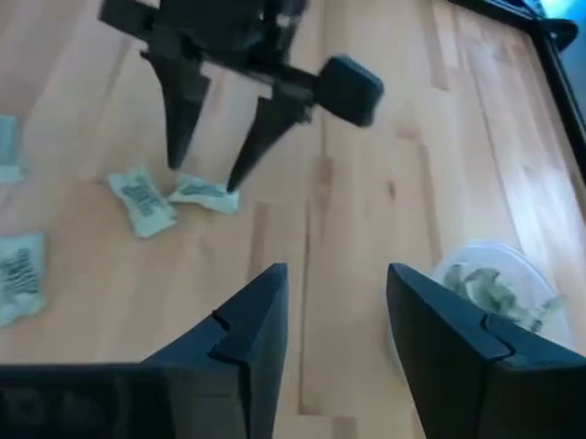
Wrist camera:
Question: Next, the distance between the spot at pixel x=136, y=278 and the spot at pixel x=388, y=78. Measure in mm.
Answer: 348 millimeters

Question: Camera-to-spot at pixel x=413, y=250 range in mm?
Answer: 351 millimeters

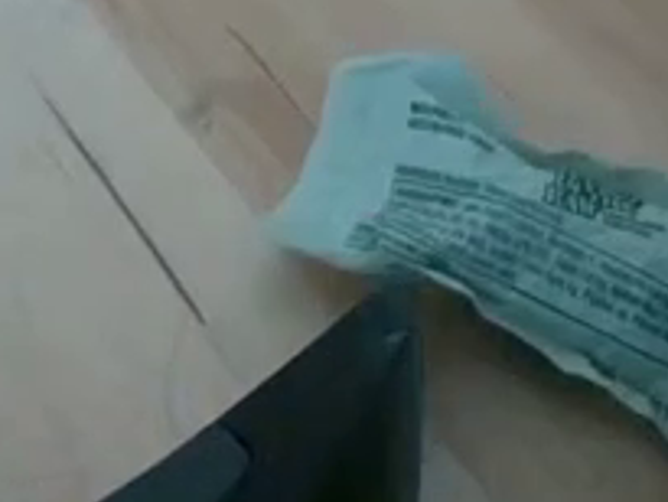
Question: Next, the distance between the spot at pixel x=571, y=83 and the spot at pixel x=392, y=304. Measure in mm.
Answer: 42 millimeters

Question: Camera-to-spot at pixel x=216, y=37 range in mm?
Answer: 133 millimeters

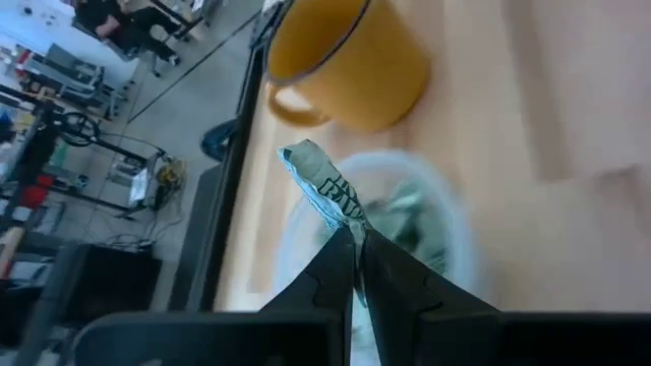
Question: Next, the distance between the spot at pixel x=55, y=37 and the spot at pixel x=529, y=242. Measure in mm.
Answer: 5468 millimeters

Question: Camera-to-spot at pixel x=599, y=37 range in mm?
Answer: 195 millimeters

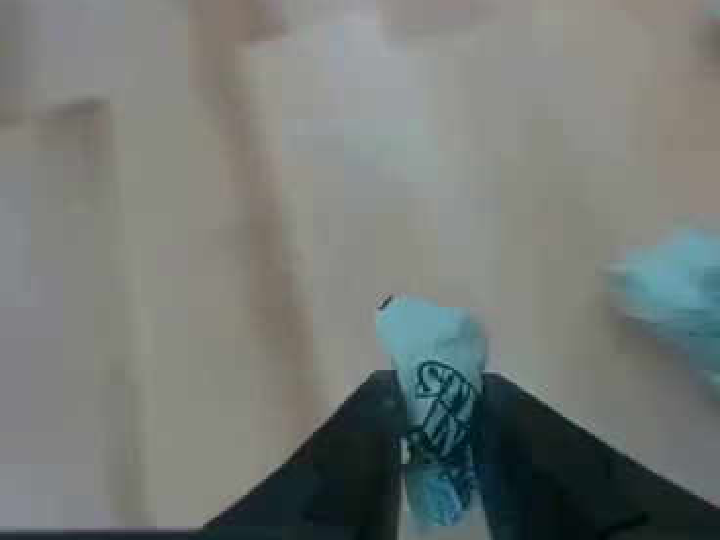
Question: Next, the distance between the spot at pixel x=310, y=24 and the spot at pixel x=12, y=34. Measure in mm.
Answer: 103 millimeters

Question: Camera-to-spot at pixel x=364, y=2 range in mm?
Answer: 193 millimeters

